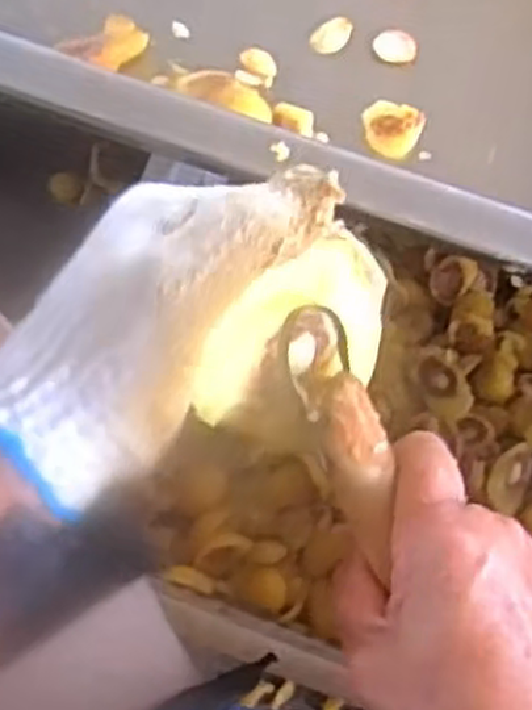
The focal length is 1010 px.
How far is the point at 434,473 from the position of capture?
0.982ft

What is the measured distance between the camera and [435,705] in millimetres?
269

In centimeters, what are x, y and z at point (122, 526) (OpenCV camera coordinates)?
(-4.8, 5.8, 33.9)

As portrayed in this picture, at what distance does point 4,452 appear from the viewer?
11.17 inches

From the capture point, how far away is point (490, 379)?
0.663 m

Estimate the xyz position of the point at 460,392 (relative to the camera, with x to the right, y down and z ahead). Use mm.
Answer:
(127, 25, 652)

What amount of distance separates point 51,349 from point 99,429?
26 mm

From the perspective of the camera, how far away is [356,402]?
0.301 metres

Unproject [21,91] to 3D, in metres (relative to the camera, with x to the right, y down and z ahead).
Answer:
(-0.090, -0.096, 0.395)

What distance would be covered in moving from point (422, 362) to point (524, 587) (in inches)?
15.02

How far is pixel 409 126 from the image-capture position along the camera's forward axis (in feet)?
1.437

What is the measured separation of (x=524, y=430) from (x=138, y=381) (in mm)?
423

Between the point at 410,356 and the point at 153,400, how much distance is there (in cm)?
39.7

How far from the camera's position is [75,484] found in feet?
0.982

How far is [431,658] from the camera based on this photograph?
10.74 inches

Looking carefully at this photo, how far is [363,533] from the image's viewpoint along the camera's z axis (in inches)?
11.59

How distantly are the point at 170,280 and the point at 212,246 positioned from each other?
1.4cm
